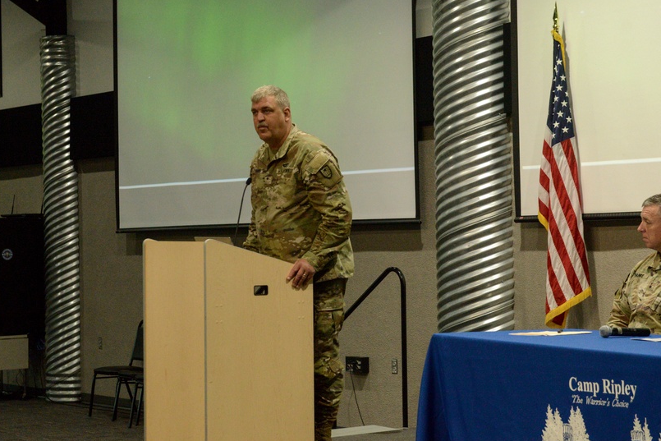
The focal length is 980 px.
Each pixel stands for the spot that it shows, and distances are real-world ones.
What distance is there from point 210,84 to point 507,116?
8.54 feet

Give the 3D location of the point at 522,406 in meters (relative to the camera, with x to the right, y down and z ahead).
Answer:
(0.61, 0.60, 3.13)

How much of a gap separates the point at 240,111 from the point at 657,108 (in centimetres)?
311

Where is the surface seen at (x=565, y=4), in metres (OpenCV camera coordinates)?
(1.24, -1.14, 5.16)

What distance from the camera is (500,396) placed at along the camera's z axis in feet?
10.6

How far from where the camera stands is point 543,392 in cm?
306

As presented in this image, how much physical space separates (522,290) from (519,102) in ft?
3.50

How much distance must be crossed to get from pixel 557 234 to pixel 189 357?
1992mm

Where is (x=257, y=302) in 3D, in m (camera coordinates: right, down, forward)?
(-0.31, 0.35, 4.16)

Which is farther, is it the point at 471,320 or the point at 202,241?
the point at 471,320

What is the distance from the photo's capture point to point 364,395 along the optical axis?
6.35 metres

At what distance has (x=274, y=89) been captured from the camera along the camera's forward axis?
4.30 m

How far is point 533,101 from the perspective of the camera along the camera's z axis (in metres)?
5.28

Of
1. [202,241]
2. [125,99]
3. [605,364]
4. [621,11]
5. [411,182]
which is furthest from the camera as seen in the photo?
[125,99]

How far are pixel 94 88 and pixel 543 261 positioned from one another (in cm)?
462

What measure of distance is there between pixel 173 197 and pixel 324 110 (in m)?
1.71

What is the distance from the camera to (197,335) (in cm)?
409

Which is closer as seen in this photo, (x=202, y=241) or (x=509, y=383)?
(x=509, y=383)

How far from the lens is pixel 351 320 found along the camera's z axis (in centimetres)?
650

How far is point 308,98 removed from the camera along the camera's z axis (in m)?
6.50

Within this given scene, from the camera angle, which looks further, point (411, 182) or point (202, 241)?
point (411, 182)

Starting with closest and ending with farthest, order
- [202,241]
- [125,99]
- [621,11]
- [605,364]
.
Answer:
[605,364] < [202,241] < [621,11] < [125,99]

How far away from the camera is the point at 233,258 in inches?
160
